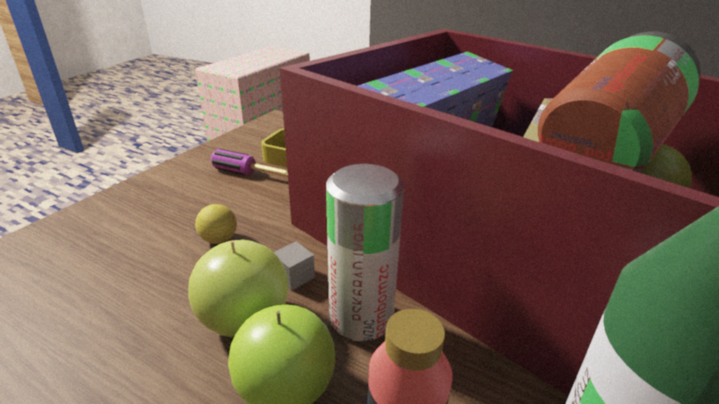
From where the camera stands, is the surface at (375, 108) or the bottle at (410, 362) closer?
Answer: the bottle at (410, 362)
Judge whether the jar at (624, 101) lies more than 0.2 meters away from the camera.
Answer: yes
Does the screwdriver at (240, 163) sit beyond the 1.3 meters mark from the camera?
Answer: no
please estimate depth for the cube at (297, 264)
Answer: 0.397 meters
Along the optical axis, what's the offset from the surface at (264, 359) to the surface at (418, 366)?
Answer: -0.045 meters
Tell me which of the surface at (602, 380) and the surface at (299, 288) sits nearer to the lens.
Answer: the surface at (602, 380)
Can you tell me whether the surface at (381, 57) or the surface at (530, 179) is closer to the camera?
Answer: the surface at (530, 179)
